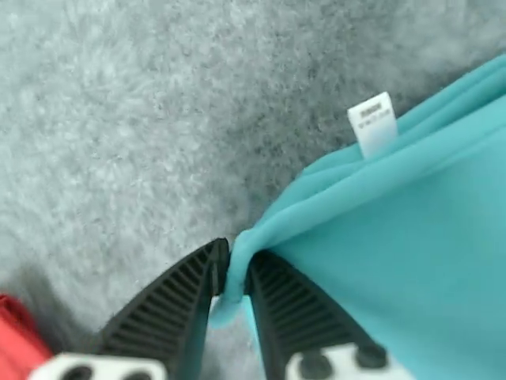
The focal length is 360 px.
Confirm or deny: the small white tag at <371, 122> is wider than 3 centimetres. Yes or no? No.
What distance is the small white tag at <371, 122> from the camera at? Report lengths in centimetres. 12 centimetres.
